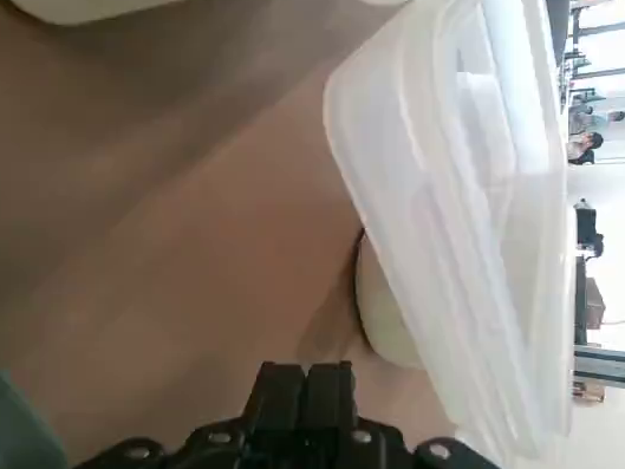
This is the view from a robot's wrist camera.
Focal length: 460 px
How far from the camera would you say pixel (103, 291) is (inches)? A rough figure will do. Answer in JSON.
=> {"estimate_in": 6}
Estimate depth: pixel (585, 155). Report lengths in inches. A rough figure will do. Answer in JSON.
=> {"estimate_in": 220}
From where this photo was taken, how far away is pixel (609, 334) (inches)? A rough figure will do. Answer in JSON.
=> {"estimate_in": 169}
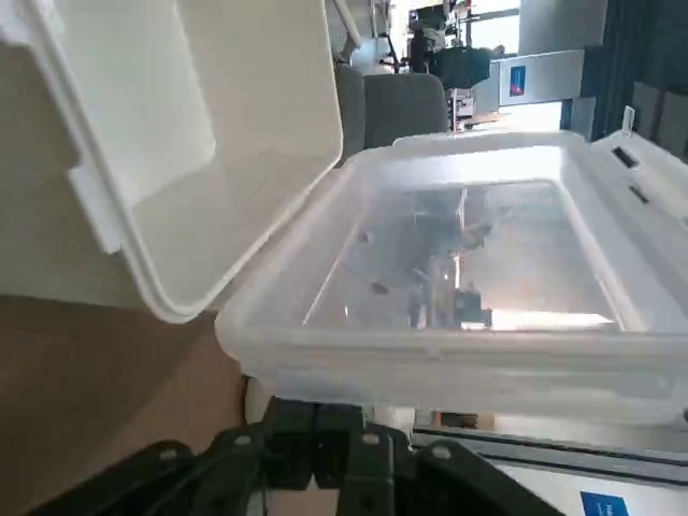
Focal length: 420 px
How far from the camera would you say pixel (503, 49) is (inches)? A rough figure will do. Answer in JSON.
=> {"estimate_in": 193}
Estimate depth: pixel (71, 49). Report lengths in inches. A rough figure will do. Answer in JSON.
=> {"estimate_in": 8}
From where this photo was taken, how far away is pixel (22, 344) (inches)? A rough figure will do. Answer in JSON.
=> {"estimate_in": 7}
